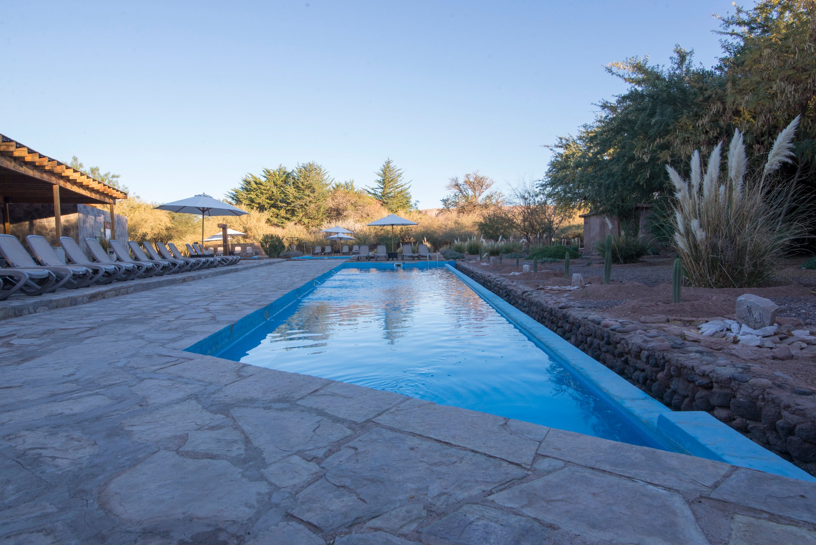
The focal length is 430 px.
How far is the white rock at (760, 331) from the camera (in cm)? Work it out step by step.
Endpoints: (740, 330), (776, 330)
Physical size ≈ 25.3 cm
Apparent size = 776 - 740 = 36 px
Distance from the camera = focal length · physical size / apparent size = 430 · 25.3 / 36 = 302.2 cm
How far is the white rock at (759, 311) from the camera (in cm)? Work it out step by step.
Endpoints: (735, 308), (778, 308)
Physical size ≈ 30.7 cm
Apparent size = 778 - 735 = 43 px
Distance from the camera = focal length · physical size / apparent size = 430 · 30.7 / 43 = 307.0 cm
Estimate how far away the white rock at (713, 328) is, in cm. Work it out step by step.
Endpoints: (700, 333), (727, 324)
Physical size ≈ 21.7 cm
Apparent size = √((727 - 700)² + (333 - 324)²) = 28 px
Distance from the camera = focal length · physical size / apparent size = 430 · 21.7 / 28 = 333.2 cm
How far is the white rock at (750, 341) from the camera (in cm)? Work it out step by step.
Endpoints: (738, 339), (761, 341)
Physical size ≈ 15.6 cm
Apparent size = √((761 - 738)² + (341 - 339)²) = 23 px
Distance from the camera = focal length · physical size / apparent size = 430 · 15.6 / 23 = 291.7 cm
